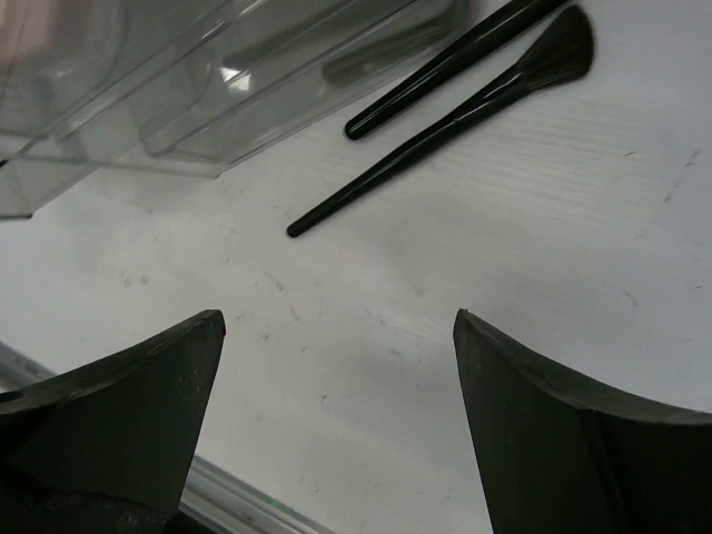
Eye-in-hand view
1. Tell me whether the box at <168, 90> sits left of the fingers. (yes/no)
yes
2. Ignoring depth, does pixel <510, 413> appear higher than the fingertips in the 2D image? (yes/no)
no
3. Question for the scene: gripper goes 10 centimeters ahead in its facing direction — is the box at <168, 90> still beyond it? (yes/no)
yes
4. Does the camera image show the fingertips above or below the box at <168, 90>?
below
